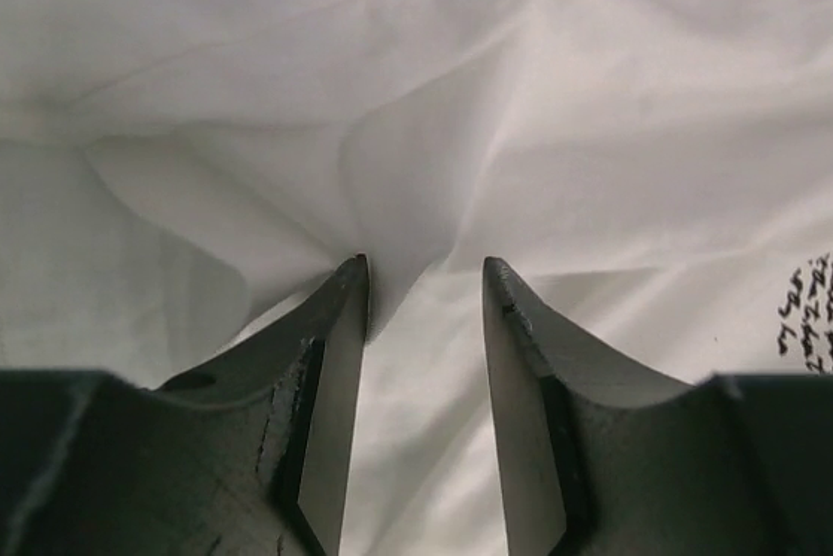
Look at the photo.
The gripper tips — how far from the cloth near x=605, y=70?
Answer:
Around 2.9 inches, I'd say.
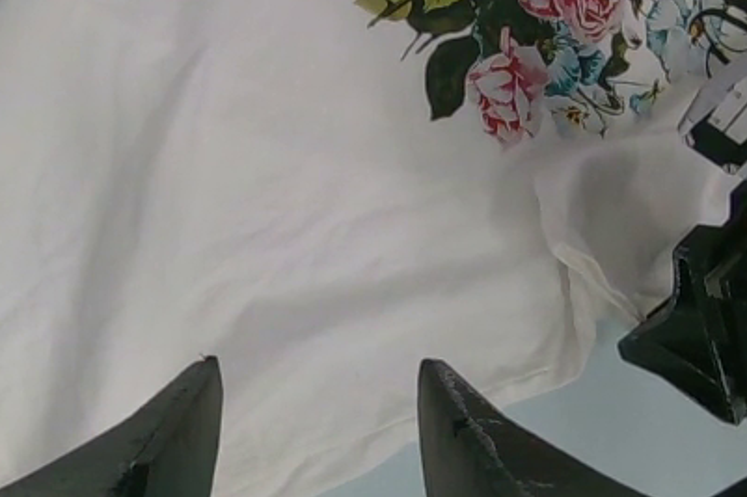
The gripper tips — how far from the cloth near x=179, y=155?
Answer:
Around 7.7 inches, I'd say.
